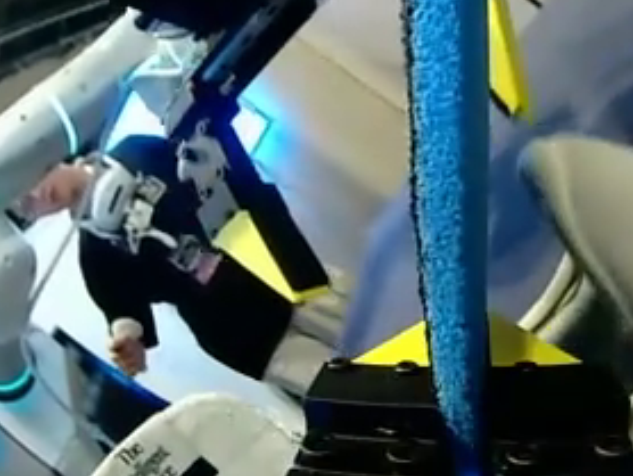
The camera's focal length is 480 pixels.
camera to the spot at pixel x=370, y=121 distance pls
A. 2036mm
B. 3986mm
A

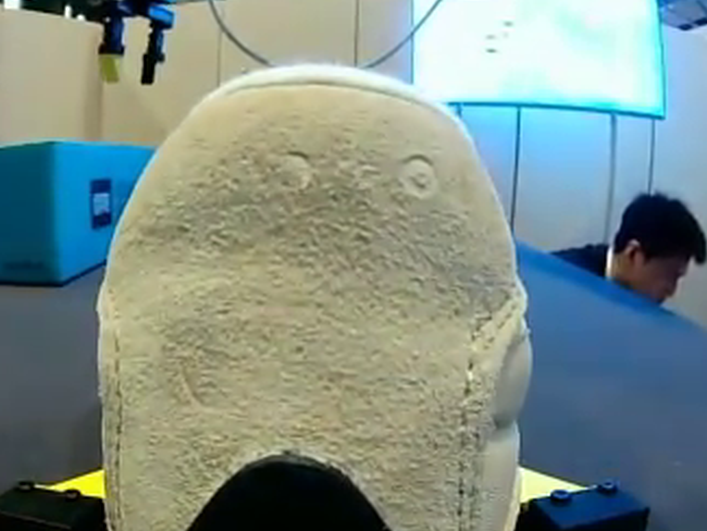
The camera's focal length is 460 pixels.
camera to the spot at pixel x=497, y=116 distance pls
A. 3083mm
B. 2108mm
B

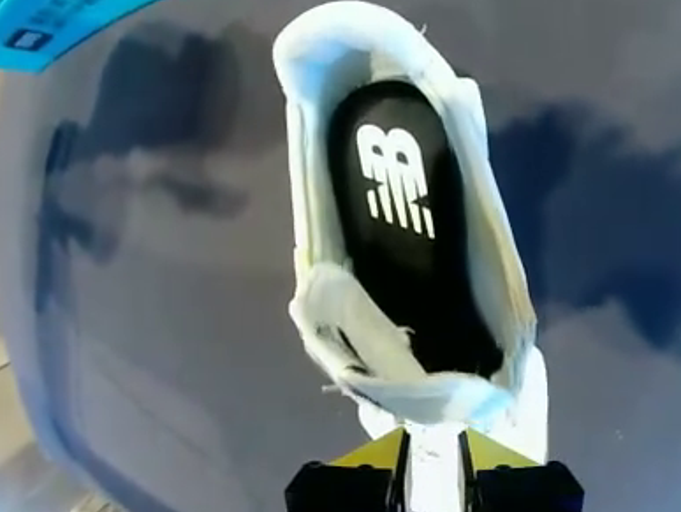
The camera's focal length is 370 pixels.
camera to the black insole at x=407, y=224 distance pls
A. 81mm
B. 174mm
B

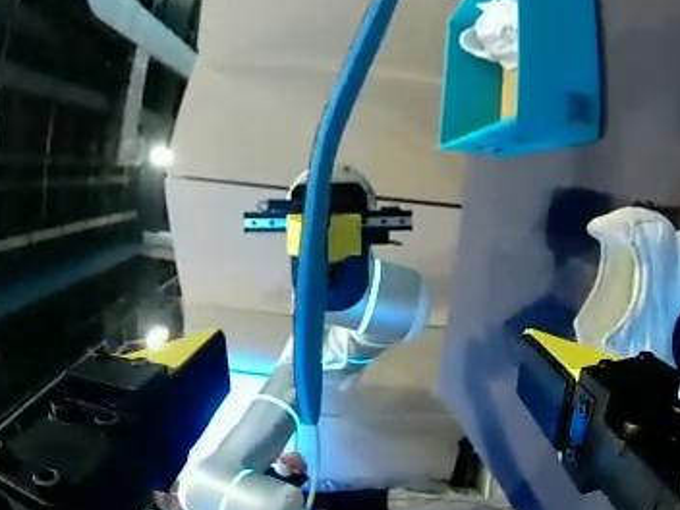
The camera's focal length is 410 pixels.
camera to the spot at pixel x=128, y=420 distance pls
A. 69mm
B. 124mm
A

